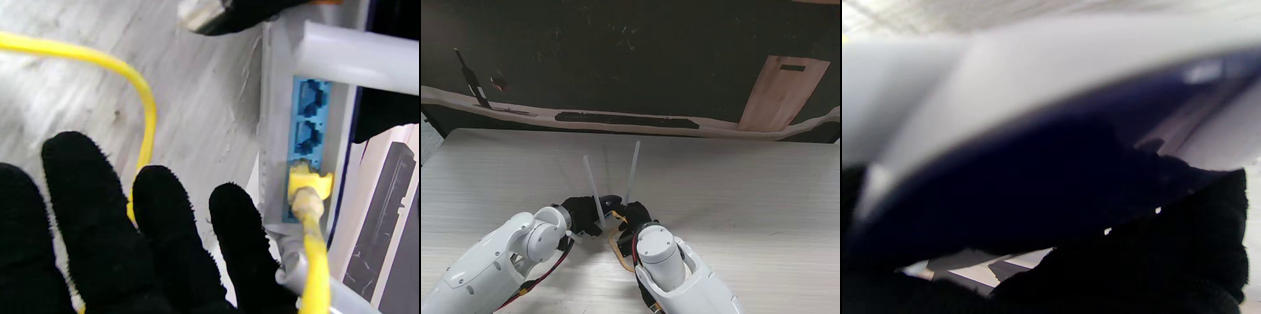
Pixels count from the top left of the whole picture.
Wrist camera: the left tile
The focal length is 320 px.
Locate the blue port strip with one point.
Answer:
(309, 113)

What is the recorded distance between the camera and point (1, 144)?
0.108 m

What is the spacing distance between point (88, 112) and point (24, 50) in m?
0.029

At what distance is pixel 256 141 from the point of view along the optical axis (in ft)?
0.760

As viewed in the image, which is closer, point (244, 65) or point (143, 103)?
point (143, 103)

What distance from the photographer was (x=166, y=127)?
16.1 centimetres

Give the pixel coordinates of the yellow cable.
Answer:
(315, 290)

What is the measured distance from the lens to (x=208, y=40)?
176mm

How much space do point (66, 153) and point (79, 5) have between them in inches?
2.58

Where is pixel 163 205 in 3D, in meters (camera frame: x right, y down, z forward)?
(-0.014, 0.015, 0.098)

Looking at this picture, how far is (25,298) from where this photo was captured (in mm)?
71

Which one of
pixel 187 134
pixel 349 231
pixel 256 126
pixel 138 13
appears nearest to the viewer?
pixel 138 13

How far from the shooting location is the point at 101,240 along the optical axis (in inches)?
3.00

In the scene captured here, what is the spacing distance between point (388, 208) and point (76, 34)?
1.762ft

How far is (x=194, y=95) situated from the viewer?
17.4 cm

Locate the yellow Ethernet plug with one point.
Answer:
(306, 181)

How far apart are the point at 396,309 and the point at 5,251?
530mm

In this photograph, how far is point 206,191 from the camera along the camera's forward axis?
194 millimetres

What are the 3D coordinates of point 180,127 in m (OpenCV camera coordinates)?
(-0.014, -0.015, 0.169)

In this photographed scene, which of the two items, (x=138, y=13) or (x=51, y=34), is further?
(x=138, y=13)
